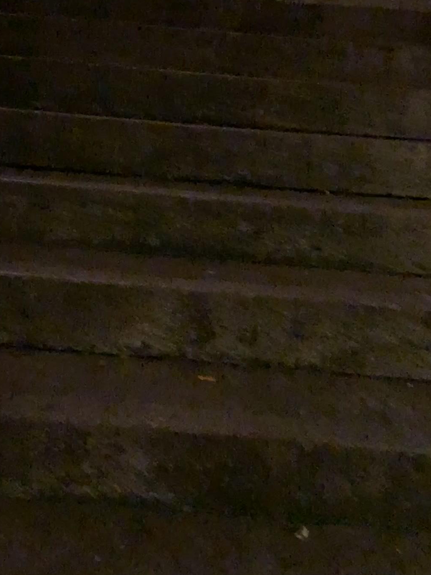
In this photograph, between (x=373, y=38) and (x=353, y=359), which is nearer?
(x=353, y=359)

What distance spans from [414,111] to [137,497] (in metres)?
1.68

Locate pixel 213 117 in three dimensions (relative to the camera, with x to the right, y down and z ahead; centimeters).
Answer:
(-1, -55, 215)

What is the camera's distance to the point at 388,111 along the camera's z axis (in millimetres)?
2301

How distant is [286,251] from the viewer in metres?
1.72

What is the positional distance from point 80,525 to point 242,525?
0.28 metres

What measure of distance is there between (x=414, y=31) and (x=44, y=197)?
6.15 ft

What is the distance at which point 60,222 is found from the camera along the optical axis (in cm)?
174

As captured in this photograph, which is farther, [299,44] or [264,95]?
[299,44]

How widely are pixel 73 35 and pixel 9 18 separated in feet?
0.96

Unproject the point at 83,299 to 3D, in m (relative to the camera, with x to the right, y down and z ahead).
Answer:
(-0.29, 0.03, 1.47)

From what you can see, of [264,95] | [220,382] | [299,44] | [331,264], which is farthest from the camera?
[299,44]

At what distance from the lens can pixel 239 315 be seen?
1469 mm

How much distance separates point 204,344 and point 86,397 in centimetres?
32

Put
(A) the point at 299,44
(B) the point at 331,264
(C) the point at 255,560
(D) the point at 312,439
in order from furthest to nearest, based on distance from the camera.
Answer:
1. (A) the point at 299,44
2. (B) the point at 331,264
3. (D) the point at 312,439
4. (C) the point at 255,560

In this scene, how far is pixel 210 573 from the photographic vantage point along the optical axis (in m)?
1.08

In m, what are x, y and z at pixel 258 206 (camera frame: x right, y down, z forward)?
(0.11, -0.21, 1.75)

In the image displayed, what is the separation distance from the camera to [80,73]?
2.33m

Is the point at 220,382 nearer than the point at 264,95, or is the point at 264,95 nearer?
the point at 220,382

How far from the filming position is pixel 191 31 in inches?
104

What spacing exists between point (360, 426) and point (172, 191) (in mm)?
801

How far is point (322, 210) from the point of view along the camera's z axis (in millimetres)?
1809

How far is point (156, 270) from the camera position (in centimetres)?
157
